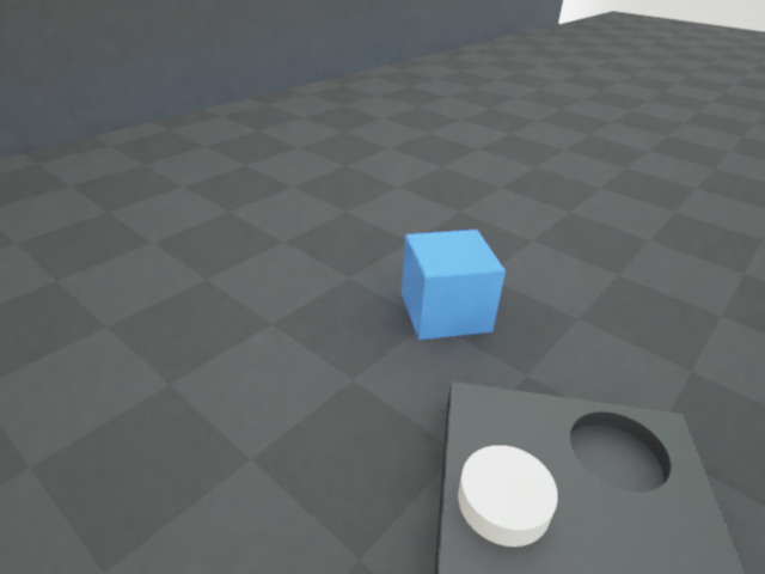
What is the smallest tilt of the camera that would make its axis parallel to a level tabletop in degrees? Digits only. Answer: 36
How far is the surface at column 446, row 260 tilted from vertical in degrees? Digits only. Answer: 90
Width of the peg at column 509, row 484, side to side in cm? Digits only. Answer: 3
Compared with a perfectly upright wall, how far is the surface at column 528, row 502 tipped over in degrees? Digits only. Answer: 90
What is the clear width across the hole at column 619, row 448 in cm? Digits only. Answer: 4
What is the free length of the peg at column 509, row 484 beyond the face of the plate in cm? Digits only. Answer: 1
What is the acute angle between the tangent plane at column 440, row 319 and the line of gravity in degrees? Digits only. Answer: 0
